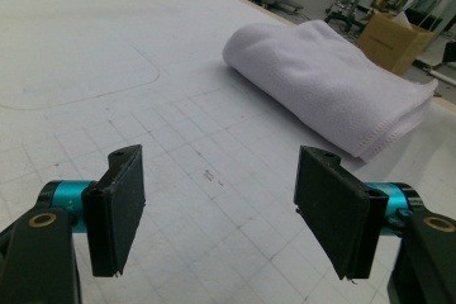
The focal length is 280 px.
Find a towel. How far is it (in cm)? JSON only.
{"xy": [362, 105], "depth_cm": 21.8}
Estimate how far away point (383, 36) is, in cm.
232.7
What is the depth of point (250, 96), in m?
0.275
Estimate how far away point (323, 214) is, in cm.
8.5
